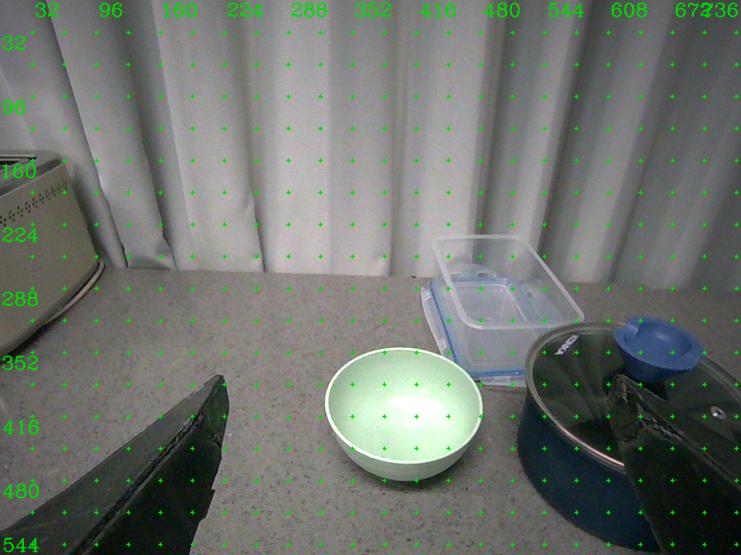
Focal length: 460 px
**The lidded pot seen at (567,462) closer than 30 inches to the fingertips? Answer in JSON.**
{"estimate": true}

